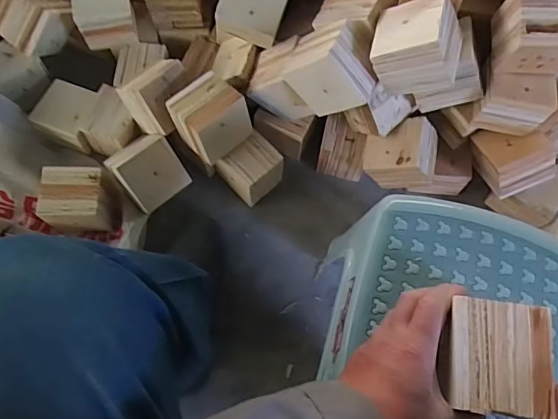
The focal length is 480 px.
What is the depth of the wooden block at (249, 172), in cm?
83.2
